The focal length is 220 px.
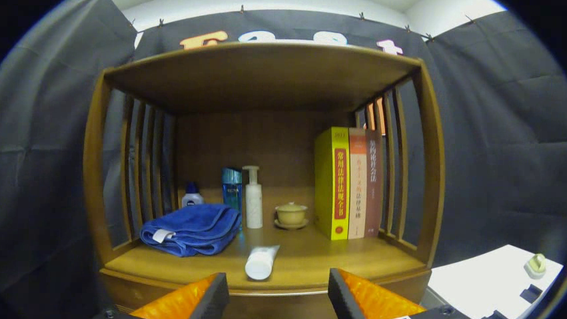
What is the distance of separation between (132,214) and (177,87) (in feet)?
1.075

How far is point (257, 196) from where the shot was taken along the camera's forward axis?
0.551m

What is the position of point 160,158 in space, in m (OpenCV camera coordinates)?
(-0.315, -0.014, 0.500)

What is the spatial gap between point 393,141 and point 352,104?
0.684 feet

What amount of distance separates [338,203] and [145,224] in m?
0.407

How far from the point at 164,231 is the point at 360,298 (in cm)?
36.7

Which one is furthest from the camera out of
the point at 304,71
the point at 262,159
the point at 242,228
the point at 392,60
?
the point at 262,159

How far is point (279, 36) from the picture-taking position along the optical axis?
3.511 ft

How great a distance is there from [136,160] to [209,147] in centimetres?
24.5

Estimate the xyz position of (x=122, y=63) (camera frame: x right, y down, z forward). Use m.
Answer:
(-0.872, -0.664, 0.841)

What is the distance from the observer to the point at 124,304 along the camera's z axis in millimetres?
209

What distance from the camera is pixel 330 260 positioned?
1.055ft

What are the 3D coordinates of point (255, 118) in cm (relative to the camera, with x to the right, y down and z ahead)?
(-8.2, -14.1, 63.9)

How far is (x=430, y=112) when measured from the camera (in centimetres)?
29.8

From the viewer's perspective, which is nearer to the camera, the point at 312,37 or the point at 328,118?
the point at 328,118

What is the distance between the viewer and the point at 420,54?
1076 mm

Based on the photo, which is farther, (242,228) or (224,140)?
(224,140)

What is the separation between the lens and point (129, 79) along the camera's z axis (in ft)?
1.054

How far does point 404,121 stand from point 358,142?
0.119 metres

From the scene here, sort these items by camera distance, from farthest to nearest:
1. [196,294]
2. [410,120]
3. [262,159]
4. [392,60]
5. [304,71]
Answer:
[410,120] → [262,159] → [304,71] → [392,60] → [196,294]

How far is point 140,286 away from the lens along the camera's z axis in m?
0.217

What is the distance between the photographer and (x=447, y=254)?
0.907 meters

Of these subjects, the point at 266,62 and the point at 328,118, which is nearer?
the point at 266,62
